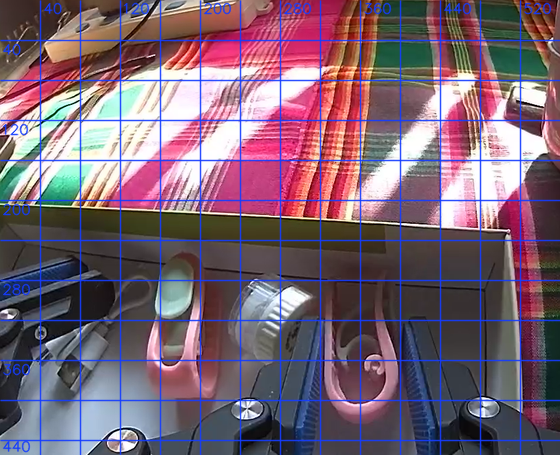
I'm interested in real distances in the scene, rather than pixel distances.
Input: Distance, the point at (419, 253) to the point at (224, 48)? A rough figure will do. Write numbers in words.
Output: twenty-four centimetres
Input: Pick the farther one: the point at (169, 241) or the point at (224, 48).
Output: the point at (224, 48)
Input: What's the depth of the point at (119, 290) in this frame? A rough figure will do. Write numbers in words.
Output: sixteen centimetres
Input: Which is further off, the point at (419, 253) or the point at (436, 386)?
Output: the point at (419, 253)
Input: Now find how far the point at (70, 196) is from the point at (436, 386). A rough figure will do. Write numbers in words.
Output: twenty-two centimetres
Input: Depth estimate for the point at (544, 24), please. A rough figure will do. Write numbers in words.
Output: twenty-four centimetres
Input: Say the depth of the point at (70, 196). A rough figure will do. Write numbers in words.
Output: twenty-two centimetres
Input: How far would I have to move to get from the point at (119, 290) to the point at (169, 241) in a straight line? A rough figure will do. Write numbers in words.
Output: three centimetres
